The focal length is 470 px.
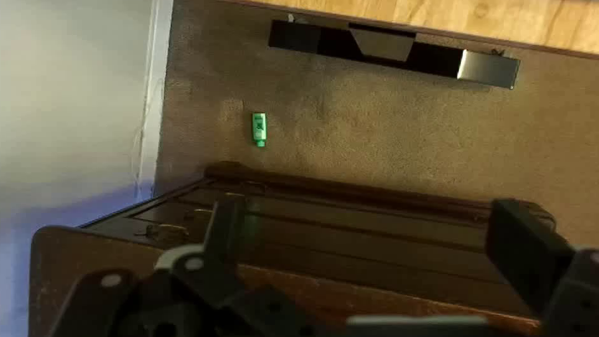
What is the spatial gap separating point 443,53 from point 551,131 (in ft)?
1.108

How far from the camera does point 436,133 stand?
1229 mm

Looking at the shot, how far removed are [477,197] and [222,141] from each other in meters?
0.710

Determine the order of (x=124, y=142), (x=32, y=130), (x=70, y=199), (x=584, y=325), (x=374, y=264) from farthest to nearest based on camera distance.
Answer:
1. (x=124, y=142)
2. (x=70, y=199)
3. (x=32, y=130)
4. (x=374, y=264)
5. (x=584, y=325)

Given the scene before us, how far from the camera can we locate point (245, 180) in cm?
124.0

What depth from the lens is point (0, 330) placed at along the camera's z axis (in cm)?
92.4

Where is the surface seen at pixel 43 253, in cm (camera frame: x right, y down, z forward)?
(-36.0, 11.9, 64.2)

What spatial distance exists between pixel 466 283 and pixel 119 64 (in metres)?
0.956

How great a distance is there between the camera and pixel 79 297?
0.101m

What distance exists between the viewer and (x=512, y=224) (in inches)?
5.80

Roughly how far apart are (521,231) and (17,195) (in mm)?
991

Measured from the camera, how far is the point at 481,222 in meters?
1.035

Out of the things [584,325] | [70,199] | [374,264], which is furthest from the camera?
[70,199]

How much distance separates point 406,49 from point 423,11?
0.711 m

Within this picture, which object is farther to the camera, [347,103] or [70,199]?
[347,103]

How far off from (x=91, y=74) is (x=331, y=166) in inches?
25.66

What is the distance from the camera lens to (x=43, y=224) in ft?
3.257

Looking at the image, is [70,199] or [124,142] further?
[124,142]

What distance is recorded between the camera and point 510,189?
47.83 inches

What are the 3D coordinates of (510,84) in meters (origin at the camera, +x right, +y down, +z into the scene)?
(0.502, -0.202, 1.135)

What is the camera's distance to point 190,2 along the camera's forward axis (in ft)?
4.278

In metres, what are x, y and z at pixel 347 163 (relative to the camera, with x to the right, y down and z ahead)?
(0.129, -0.013, 1.283)
